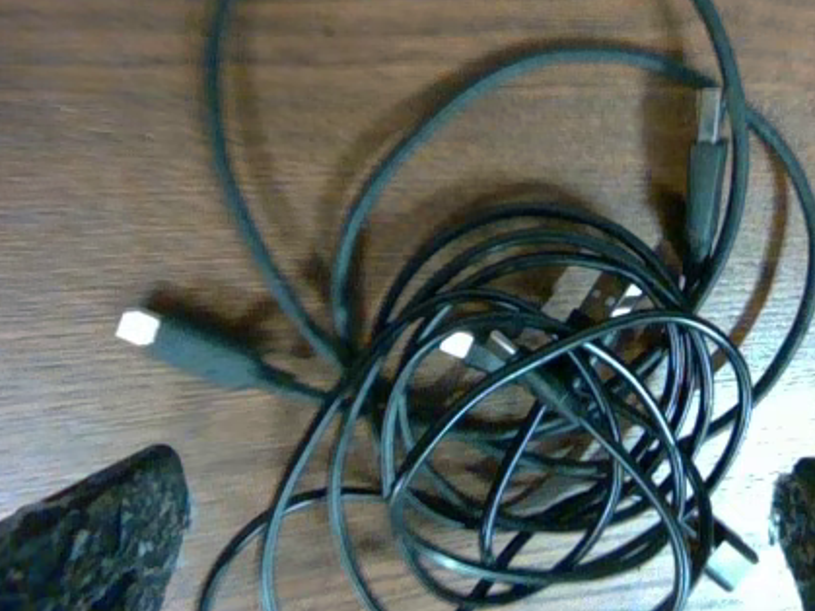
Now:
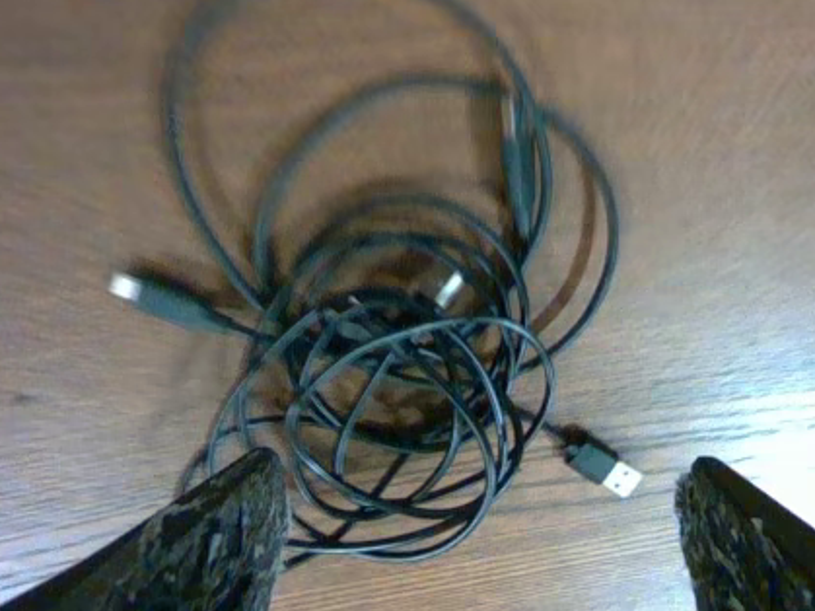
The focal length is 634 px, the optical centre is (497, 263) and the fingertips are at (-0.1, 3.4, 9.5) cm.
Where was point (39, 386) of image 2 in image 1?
[8, 452]
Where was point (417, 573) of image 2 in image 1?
out of view
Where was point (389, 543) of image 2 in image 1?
out of view
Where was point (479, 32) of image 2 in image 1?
out of view
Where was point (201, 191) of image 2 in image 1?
[253, 191]
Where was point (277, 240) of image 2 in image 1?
[361, 263]
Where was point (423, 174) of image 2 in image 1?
[570, 182]
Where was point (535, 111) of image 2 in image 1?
[733, 108]
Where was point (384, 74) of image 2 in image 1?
[532, 41]
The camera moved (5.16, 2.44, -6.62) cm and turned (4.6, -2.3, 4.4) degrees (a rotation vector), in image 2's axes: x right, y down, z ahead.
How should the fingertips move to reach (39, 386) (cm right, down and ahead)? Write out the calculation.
In image 1: (8, 452)
Lens distortion: small
With the camera's turn undone = (8, 452) rotated by (-4.6, 2.3, -4.4) degrees = (51, 539)
Disparity in y = 539 - 386 = 153 px
Pixels from centre = 539 - 263 = 276 px
Depth = (focal length · move down - pixels from centre · move ahead) / disparity = (634 · 2.44 - 276 · (-6.62)) / 153 = (1546.96 - (-1827.12)) / 153 = 3374.08 / 153 = 22.1 cm
Right of the camera ≈ -16.2 cm
Down from the camera ≈ 4.3 cm
Offset = (right, down, depth) - fingertips = (-16.2, 4.3, 22.1) - (-0.1, 3.4, 9.5) = (-16.1, 0.9, 12.6) cm
Between the fingers? no
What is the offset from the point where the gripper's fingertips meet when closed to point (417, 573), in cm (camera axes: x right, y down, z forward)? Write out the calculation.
In image 1: out of view, so can't triangulate
Depth by eye ≈ 25.2 cm
Right of the camera = (x - centre x) · depth / focal length = (417 - 497) · 25.2 / 634 = -3.2 cm
Down from the camera = (y - centre y) · depth / focal length = (573 - 263) · 25.2 / 634 = 12.3 cm
Offset = (right, down, depth) - fingertips = (-3.2, 12.3, 25.2) - (-0.1, 3.4, 9.5) = (-3.1, 8.9, 15.7) cm
Between the fingers? no
